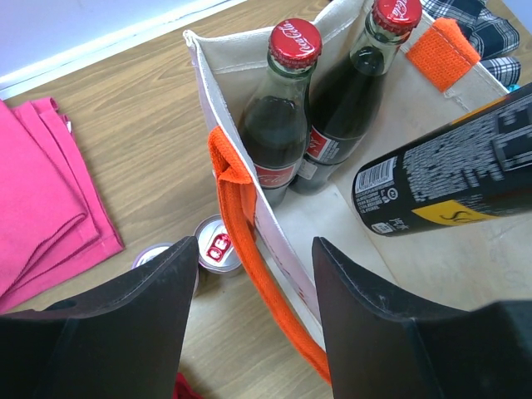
How far is it, along the gripper's heading, from the fingertips to the dark can at column 464, row 174? Tell me briefly.
2.6 cm or so.
How far is it, along the gripper's heading, from the fingertips to the silver beverage can at column 219, row 258? Tell me briefly.
6.4 cm or so.
How far is it, along the gripper's heading, from the fingertips to the orange strap at column 237, row 195? Tell me briefly.
5.3 cm or so.
How far is it, along the gripper's heading, from the fingertips to the cola bottle at column 274, row 126? Tell me briefly.
10.6 cm or so.
How far is it, along the gripper's heading, from the fingertips to the canvas bag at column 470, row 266? Tell me briefly.
6.4 cm or so.
How far left or right of the fingertips is the cola bottle at column 274, row 126? Tell me briefly.
Maybe 1.1 cm right.
The orange strap at column 237, row 195, left or right of the fingertips, and how much? Tell me briefly.
Around 1.3 cm left.
Work out how far left or right the dark can at column 464, row 174 is from the claw. Tell me briefly.
From here, 9.8 cm right.
